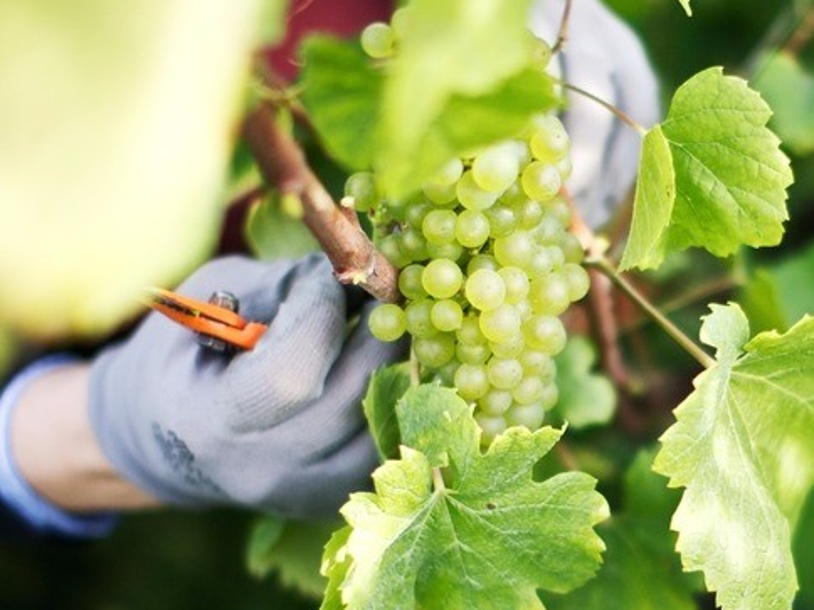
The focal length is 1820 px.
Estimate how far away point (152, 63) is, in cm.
45.0
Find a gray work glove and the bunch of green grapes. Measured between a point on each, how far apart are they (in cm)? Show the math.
Gray work glove: pixel (244, 395), depth ≈ 68.8 cm
Bunch of green grapes: pixel (483, 268), depth ≈ 63.4 cm
Difference in the image plane ≈ 9.7 cm
Depth difference = 68.8 − 63.4 = 5.4 cm
Distance = √(difference in the image plane² + depth difference²) = √(9.7² + 5.4²) = 11.1 cm
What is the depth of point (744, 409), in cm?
67.4
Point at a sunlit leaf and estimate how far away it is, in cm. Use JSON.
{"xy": [766, 446], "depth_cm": 68.7}
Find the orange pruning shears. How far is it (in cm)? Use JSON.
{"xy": [209, 320], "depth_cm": 68.4}
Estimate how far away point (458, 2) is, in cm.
49.2
